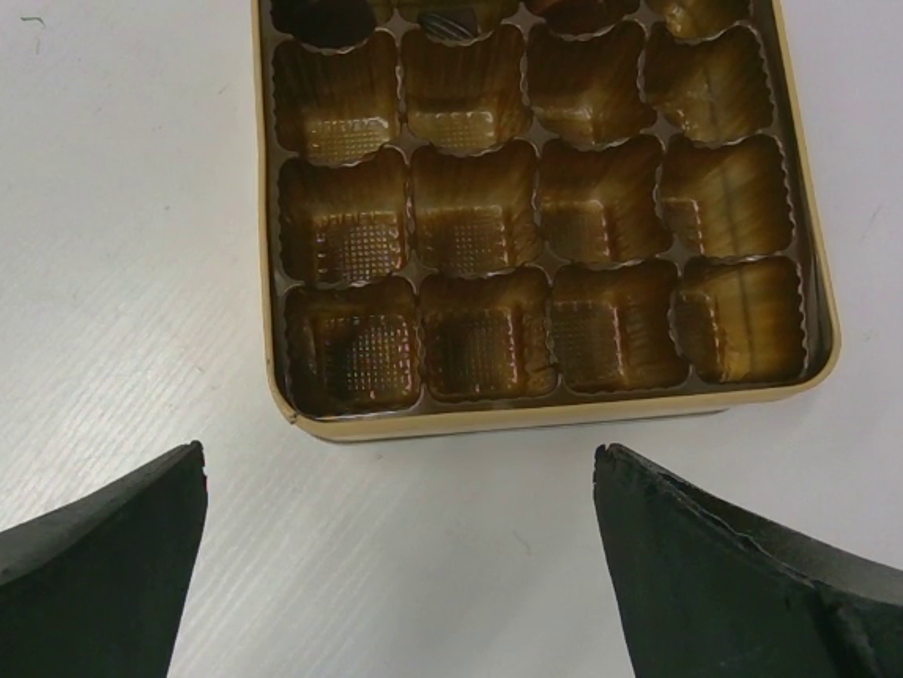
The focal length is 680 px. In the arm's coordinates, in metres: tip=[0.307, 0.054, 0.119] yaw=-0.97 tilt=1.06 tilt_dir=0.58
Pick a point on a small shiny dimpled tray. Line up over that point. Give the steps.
Small shiny dimpled tray: at (544, 260)
Spot straight below the gripper: (386, 476)
Error right in the picture ≈ 0.048 m
Error up in the picture ≈ 0.067 m
Picture right, in the arm's axes = (cos(yaw), sin(yaw)) = (cos(-0.97), sin(-0.97)) = (0.565, -0.825)
Picture up, in the arm's axes = (-sin(yaw), cos(yaw)) = (0.825, 0.565)
Move = error right × picture right + error up × picture up = 0.048 × (0.565, -0.825) + 0.067 × (0.825, 0.565) = (0.082, -0.002) m
New position = tip + move = (0.307, 0.054) + (0.082, -0.002) = (0.389, 0.052) m
Length of the move = √(0.082² + (-0.002)²) = 0.082 m
Lined up before moving (within 0.02 m)? 0.082 ≥ 0.02, so no
